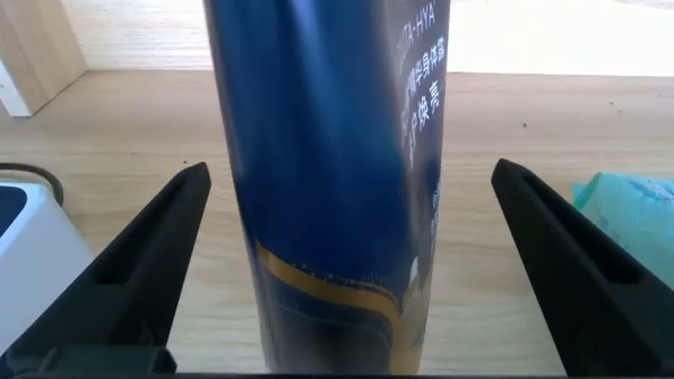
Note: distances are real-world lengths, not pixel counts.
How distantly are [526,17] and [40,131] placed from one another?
443mm

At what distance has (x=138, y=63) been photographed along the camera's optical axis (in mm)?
375

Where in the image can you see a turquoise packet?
[633,206]

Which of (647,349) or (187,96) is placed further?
(187,96)

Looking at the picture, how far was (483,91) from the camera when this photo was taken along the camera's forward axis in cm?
36.7

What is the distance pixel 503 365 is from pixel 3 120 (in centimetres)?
39.9

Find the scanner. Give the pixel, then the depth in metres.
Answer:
(11,257), 0.117 metres

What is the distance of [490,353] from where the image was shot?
0.559 feet

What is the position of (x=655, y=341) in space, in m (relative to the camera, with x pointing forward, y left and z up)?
(0.064, -0.054, -0.026)

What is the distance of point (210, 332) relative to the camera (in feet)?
0.552

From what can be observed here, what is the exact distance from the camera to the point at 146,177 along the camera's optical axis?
0.821 ft

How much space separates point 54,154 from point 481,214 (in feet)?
1.000

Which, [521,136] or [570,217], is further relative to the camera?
[521,136]

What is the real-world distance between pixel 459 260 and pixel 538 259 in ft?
0.377

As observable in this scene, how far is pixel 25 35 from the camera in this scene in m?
0.297

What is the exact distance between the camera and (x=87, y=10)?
340 millimetres

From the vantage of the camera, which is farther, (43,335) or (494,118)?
(494,118)

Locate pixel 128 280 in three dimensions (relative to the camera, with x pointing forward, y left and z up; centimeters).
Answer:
(7.6, 4.4, -1.9)

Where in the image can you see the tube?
(333, 178)

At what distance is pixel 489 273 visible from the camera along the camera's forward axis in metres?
0.204
